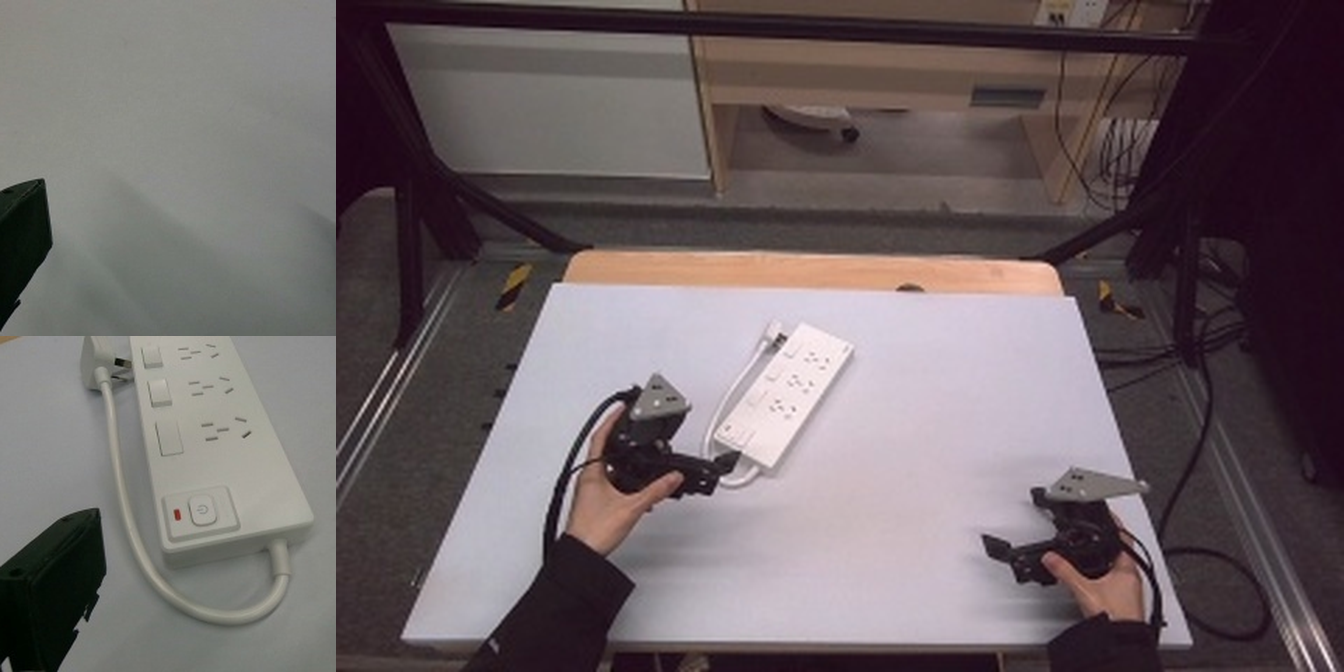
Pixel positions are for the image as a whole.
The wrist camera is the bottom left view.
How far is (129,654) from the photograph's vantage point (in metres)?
0.155

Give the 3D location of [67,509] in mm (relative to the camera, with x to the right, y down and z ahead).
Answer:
(-63, 3, 202)

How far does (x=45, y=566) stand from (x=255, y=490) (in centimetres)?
13.0

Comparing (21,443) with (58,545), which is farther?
(21,443)

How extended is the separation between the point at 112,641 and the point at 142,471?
0.109 m

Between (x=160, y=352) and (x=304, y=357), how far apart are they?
13.9 centimetres

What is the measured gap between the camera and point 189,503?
0.166 meters

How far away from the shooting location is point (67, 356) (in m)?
0.291

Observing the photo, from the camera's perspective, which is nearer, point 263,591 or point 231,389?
point 263,591

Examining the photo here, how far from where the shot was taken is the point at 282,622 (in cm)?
15.6

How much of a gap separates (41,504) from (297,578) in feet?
0.542

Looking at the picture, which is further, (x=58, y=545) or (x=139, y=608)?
(x=139, y=608)

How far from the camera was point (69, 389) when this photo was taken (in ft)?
0.869

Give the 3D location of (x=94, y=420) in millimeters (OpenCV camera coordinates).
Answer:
(-56, -65, 243)

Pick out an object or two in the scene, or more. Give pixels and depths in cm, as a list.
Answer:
- small red indicator (177, 517): 16.2 cm
- round power button (202, 510): 16.3 cm
- white plug (97, 360): 23.5 cm

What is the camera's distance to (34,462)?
0.225 m

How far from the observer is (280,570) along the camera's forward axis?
158 mm

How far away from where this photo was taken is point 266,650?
0.150 meters
